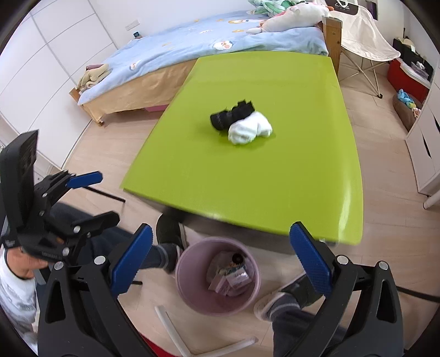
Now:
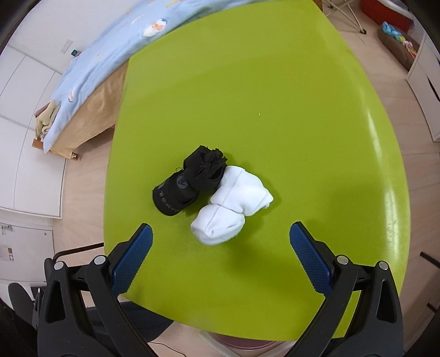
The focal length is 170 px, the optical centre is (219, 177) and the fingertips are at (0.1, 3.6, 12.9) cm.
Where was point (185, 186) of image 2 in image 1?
[230, 116]
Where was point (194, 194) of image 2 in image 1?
[232, 122]
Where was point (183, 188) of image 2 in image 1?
[229, 117]
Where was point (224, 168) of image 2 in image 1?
[251, 111]
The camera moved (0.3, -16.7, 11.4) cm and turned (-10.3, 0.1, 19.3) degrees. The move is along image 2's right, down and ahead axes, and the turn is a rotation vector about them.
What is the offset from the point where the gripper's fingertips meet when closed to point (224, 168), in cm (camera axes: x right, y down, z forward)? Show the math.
Match in image 1: (251, 111)
Lens distortion: too large to triangulate
Estimated depth ≈ 13.6 cm
Right of the camera = (x - centre x) * depth / focal length = (224 - 219) * 13.6 / 170 = 0.4 cm
Down from the camera = (y - centre y) * depth / focal length = (168 - 177) * 13.6 / 170 = -0.7 cm
From the fingertips = (right, down, depth) - fingertips = (0.4, -0.7, 13.6) - (0.1, 3.6, 12.9) = (0.3, -4.3, 0.7) cm
Between the fingers? no
